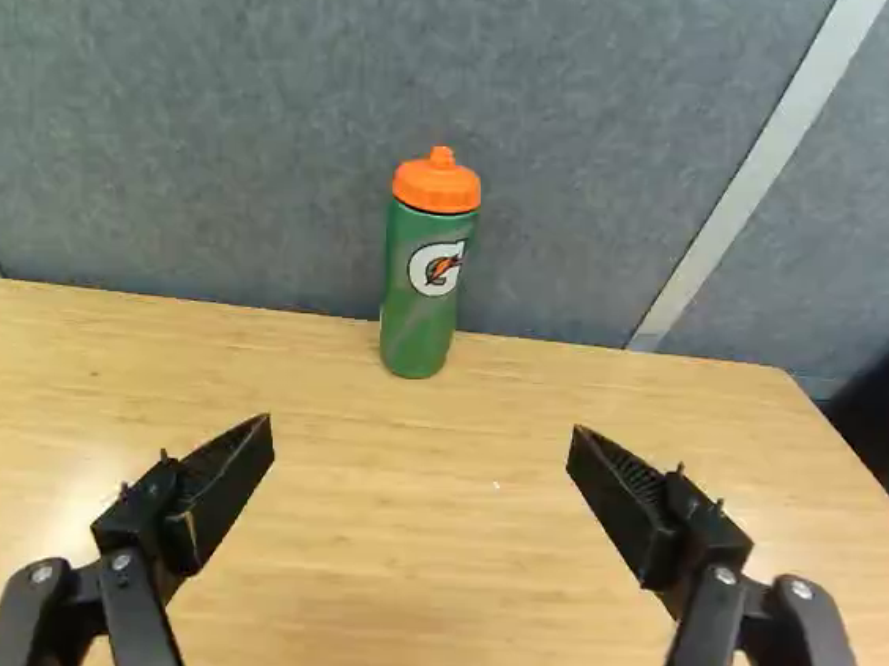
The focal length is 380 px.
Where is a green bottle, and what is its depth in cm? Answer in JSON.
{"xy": [434, 207], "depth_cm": 27.8}
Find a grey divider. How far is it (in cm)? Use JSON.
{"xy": [189, 125], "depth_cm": 35.5}
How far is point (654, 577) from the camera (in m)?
0.115
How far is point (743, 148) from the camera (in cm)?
34.6
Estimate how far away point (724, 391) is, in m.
0.446
